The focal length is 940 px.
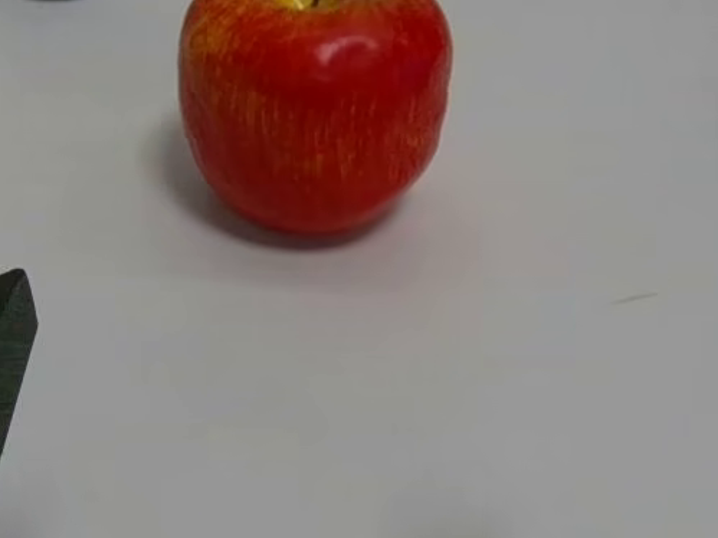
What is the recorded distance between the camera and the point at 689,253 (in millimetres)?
296

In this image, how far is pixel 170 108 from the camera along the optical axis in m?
0.332

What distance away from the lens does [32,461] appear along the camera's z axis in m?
0.214

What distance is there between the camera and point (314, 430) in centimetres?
22.9

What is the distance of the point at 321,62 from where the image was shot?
239mm

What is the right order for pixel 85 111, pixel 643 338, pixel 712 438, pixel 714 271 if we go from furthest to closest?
1. pixel 85 111
2. pixel 714 271
3. pixel 643 338
4. pixel 712 438

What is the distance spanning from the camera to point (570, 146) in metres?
0.337

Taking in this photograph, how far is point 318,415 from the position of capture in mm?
233

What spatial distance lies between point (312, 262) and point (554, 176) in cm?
9.6

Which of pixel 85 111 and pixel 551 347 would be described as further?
pixel 85 111

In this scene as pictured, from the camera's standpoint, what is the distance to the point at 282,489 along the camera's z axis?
0.215m

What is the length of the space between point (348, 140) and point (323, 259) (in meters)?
0.044

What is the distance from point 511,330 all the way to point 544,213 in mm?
57

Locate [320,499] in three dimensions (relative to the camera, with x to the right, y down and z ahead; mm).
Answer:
(-9, 54, 214)

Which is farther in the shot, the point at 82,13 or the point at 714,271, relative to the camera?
the point at 82,13

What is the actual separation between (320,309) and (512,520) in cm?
8.1

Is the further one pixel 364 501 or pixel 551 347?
pixel 551 347

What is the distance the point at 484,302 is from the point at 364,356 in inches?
1.66

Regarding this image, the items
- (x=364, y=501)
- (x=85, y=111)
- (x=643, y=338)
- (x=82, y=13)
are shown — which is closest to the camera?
(x=364, y=501)

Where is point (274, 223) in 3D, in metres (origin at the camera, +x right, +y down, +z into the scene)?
(-0.025, -0.013, 0.271)

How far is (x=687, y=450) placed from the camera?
236mm

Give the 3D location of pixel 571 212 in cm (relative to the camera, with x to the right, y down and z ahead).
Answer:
(6.8, -1.8, 30.7)

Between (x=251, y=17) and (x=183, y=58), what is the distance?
0.99 inches
